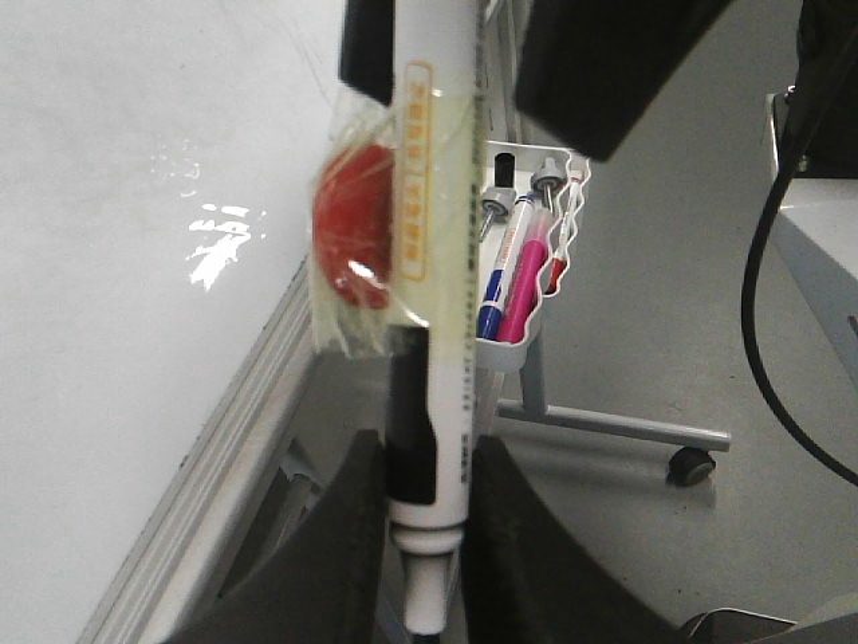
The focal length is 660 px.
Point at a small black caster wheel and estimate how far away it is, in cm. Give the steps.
Location: (691, 464)
Opposite edges: (691, 447), (691, 486)
Span in the image = 486 - 447 = 39 px
Actual span: about 6.0 cm
Depth = focal length * actual span / span in the image = 660 * 6.0 / 39 = 101.5 cm
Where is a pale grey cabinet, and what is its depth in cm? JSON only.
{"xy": [821, 256], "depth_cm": 34.0}
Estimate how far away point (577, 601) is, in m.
0.069
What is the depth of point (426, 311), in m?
0.103
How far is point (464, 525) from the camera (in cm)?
10.6
